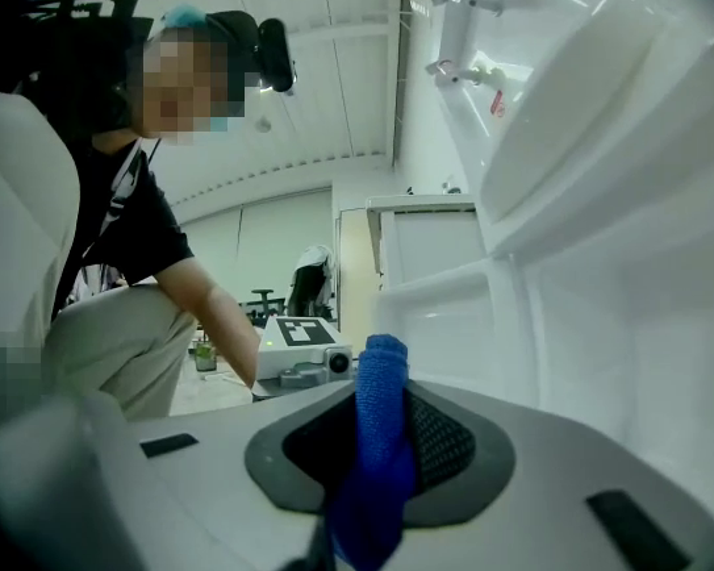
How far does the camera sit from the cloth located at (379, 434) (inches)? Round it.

around 3 inches

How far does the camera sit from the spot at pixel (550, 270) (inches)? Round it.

around 6 inches

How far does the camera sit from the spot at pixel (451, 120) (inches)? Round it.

around 10 inches

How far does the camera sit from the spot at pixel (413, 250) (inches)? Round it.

around 28 inches

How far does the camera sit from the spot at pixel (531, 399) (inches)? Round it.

around 6 inches

